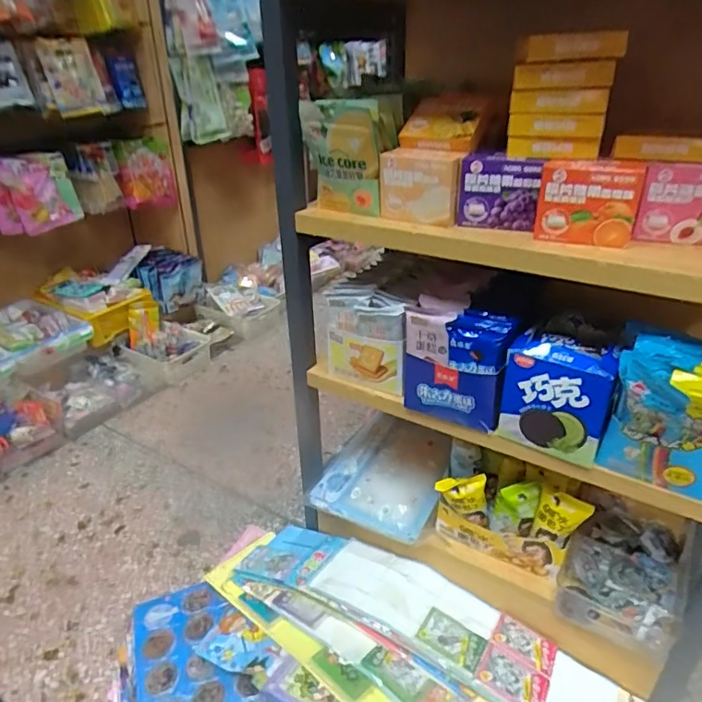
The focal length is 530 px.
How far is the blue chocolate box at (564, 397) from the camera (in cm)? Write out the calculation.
Opposite edges: (568, 337), (540, 451)
Physical span ≈ 14.2 cm
Span in the image = √((568 − 540)² + (451 − 337)²) = 117 px
Depth = focal length × physical span / span in the image = 530 × 14.2 / 117 = 64.3 cm
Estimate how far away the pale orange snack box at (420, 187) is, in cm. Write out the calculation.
Opposite edges: (380, 186), (458, 186)
Physical span ≈ 9.4 cm
Span in the image = 458 − 380 = 78 px
Depth = focal length × physical span / span in the image = 530 × 9.4 / 78 = 63.9 cm
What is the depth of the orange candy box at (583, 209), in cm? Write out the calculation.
Opposite edges: (537, 202), (640, 202)
Physical span ≈ 10.8 cm
Span in the image = 640 − 537 = 103 px
Depth = focal length × physical span / span in the image = 530 × 10.8 / 103 = 55.6 cm
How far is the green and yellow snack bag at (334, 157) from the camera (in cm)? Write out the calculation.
Opposite edges: (341, 100), (341, 211)
Physical span ≈ 13.8 cm
Span in the image = 211 − 100 = 111 px
Depth = focal length × physical span / span in the image = 530 × 13.8 / 111 = 65.9 cm
